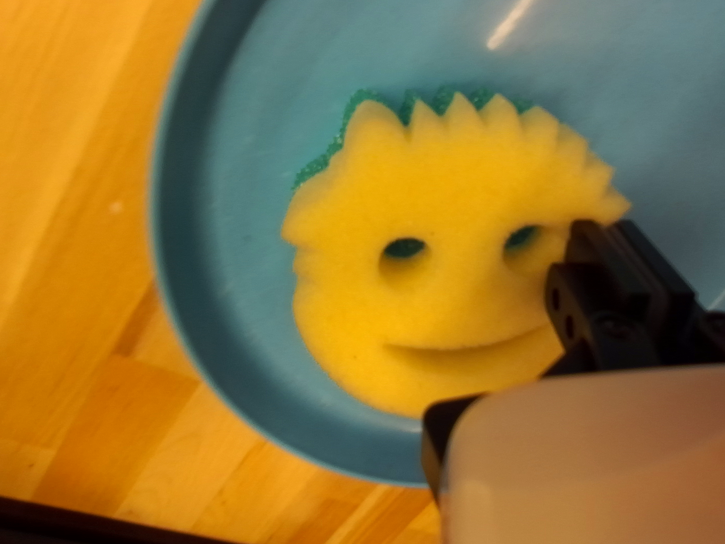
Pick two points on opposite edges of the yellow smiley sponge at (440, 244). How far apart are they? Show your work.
True size ~ 10.0 cm
Edge pixels: (367, 403), (508, 99)
Size in the image = sqrt((508 - 367)**2 + (403 - 99)**2) = 335 px
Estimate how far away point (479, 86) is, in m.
0.166
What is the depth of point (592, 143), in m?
0.184
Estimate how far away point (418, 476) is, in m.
0.230
